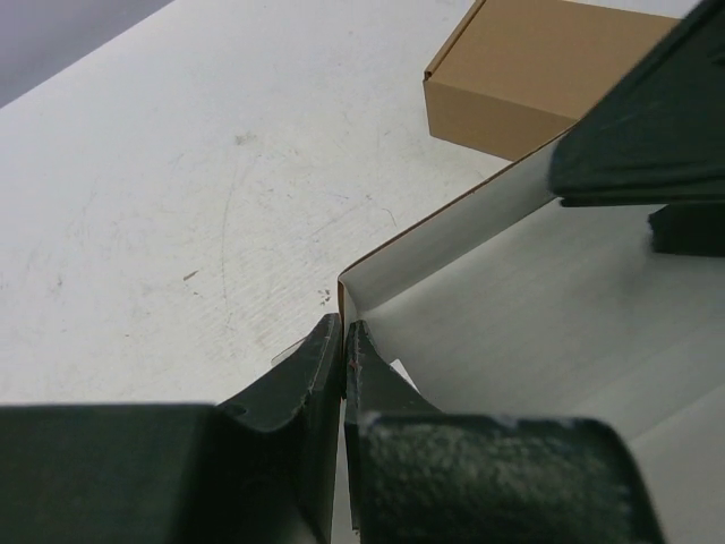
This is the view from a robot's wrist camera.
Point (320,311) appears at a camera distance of 29.7 centimetres.
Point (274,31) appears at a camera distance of 43.8 centimetres.
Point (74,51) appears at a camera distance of 52.5 centimetres.
